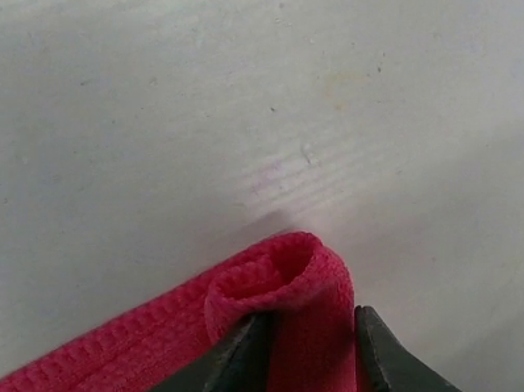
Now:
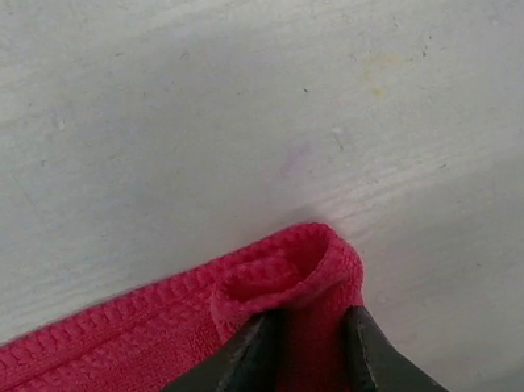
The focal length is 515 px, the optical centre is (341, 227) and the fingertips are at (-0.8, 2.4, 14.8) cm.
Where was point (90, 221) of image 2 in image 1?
[62, 255]
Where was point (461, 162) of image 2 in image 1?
[415, 167]
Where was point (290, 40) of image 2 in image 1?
[256, 61]
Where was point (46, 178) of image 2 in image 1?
[11, 216]
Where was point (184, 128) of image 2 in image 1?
[156, 153]
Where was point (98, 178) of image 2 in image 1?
[68, 211]
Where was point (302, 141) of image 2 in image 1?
[272, 158]
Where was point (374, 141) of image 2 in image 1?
[338, 153]
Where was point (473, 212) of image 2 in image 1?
[427, 211]
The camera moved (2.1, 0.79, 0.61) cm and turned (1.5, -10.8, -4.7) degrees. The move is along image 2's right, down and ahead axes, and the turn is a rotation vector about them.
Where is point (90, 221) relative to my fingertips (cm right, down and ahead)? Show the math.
Same point in image 1: (62, 255)
Lens distortion: small
Without the rotation = (62, 255) rotated by (-1.5, 10.8, 4.7) degrees = (175, 248)
Disparity in x = 175 - 90 = 85 px
Pixels from centre = 175 - 341 = -166 px
Depth = (focal length · move right - pixels from centre · move ahead) / disparity = (515 · 2.1 - (-166) · 0.61) / 85 = (1081.5 - (-101.26)) / 85 = 1182.76 / 85 = 13.9 cm
Right of the camera = (x - centre x) · depth / focal length = (90 - 341) · 13.9 / 515 = -6.8 cm
Down from the camera = (y - centre y) · depth / focal length = (221 - 227) · 13.9 / 515 = -0.2 cm
From the fingertips = (right, down, depth) - fingertips = (-6.8, -0.2, 13.9) - (-0.8, 2.4, 14.8) = (-6.0, -2.6, -0.9) cm
If I closed now, would that point be between the fingertips? no
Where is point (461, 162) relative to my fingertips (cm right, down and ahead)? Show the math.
Same point in image 1: (415, 167)
Lens distortion: small
Without the rotation = (415, 167) rotated by (-1.5, 10.8, 4.7) degrees = (522, 189)
Disparity in x = 522 - 461 = 61 px
Pixels from centre = 522 - 341 = 181 px
Depth = (focal length · move right - pixels from centre · move ahead) / disparity = (515 · 2.1 - 181 · 0.61) / 61 = (1081.5 - 110.41) / 61 = 971.09 / 61 = 15.9 cm
Right of the camera = (x - centre x) · depth / focal length = (461 - 341) · 15.9 / 515 = 3.7 cm
Down from the camera = (y - centre y) · depth / focal length = (162 - 227) · 15.9 / 515 = -2.0 cm
From the fingertips = (right, down, depth) - fingertips = (3.7, -2.0, 15.9) - (-0.8, 2.4, 14.8) = (4.5, -4.4, 1.1) cm
If I closed now, would that point be between the fingertips? no
